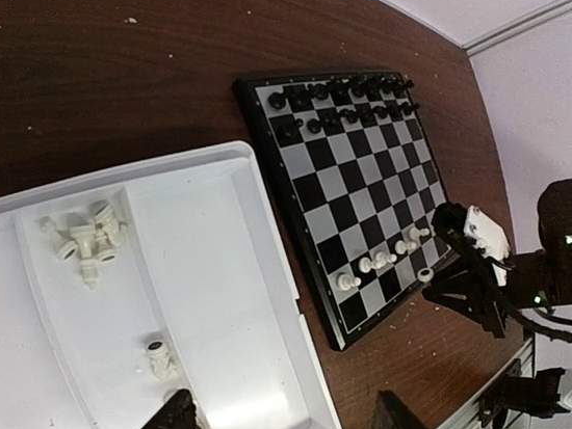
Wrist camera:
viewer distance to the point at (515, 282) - 283 mm
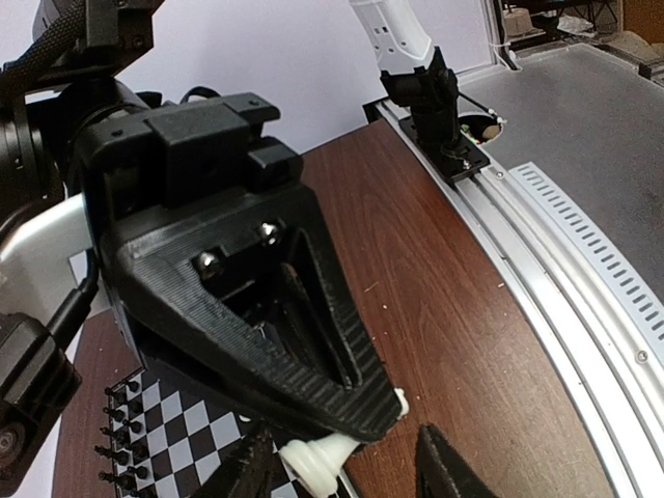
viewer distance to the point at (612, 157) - 352 mm
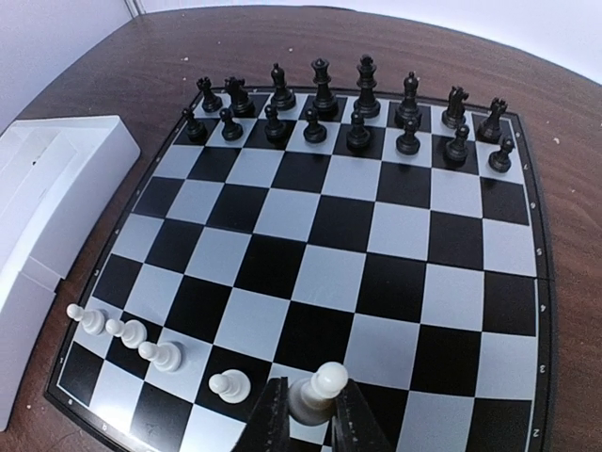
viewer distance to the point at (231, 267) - 166 mm
